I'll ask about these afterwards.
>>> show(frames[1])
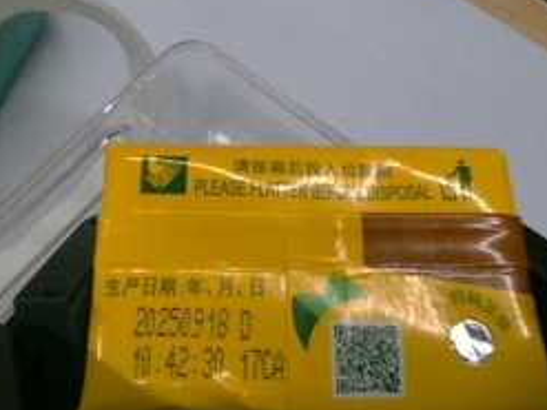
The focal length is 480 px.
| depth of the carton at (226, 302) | 71 mm |
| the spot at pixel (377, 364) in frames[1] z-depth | 69 mm |
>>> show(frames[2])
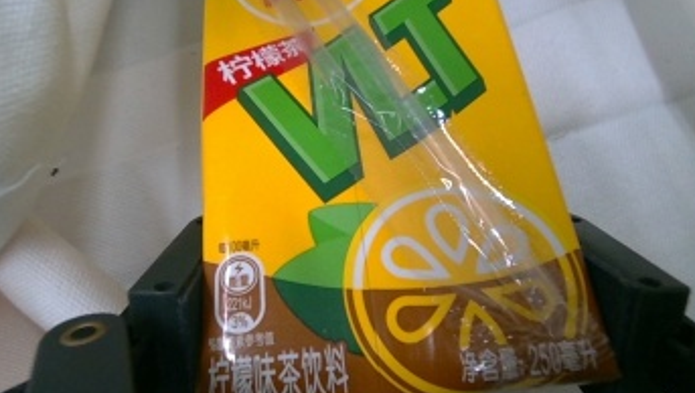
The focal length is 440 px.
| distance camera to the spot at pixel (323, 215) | 67 mm |
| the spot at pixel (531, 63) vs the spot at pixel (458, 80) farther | The spot at pixel (531, 63) |
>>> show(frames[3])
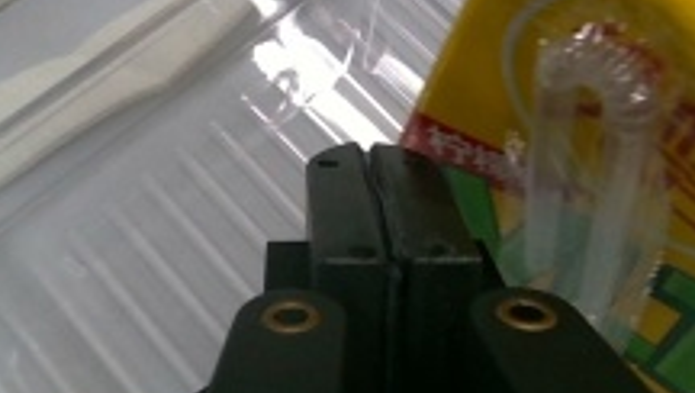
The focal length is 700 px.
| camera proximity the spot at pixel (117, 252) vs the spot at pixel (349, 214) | The spot at pixel (349, 214) |
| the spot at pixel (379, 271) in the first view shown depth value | 73 mm |
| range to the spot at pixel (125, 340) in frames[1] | 69 mm |
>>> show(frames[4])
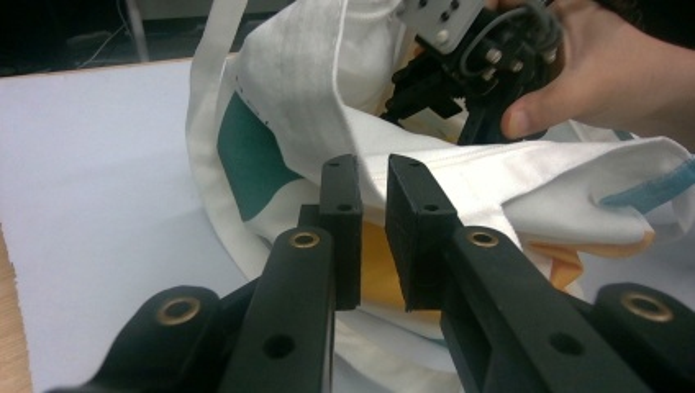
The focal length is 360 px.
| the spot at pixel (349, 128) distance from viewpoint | 153 mm |
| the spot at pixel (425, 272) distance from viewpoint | 86 mm |
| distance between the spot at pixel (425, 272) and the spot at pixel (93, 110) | 362 mm |
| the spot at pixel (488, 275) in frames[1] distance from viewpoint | 74 mm |
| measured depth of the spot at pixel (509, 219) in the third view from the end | 67 mm |
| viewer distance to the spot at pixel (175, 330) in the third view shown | 156 mm |
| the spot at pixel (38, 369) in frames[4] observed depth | 172 mm |
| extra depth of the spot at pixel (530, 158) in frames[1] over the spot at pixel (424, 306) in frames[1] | 182 mm |
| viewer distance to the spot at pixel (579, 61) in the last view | 206 mm |
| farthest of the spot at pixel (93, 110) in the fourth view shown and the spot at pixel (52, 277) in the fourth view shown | The spot at pixel (93, 110) in the fourth view shown |
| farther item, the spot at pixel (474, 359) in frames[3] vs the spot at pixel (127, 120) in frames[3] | The spot at pixel (127, 120) in frames[3] |
